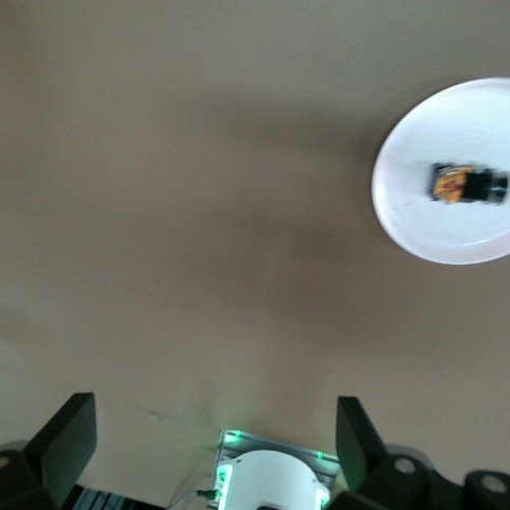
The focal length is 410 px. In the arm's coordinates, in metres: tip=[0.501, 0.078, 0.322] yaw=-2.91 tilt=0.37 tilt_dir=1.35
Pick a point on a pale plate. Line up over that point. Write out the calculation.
Pale plate: pixel (507, 124)
Where the gripper would land: (283, 183)
Offset right in the image ≈ 0.211 m
Offset up in the image ≈ 0.068 m
Image right, in the arm's axes = (cos(yaw), sin(yaw)) = (cos(-2.91), sin(-2.91)) = (-0.973, -0.230)
Image up, in the arm's axes = (-sin(yaw), cos(yaw)) = (0.230, -0.973)
Move = offset right * image right + offset up * image up = 0.211 * (-0.973, -0.230) + 0.068 * (0.230, -0.973) = (-0.190, -0.115) m
Goal = tip + move = (0.501, 0.078) + (-0.190, -0.115) = (0.311, -0.037) m
Length of the move = sqrt((-0.190)^2 + (-0.115)^2) = 0.222 m
Lined up to begin with (within 0.02 m)? 0.222 >= 0.02, so no
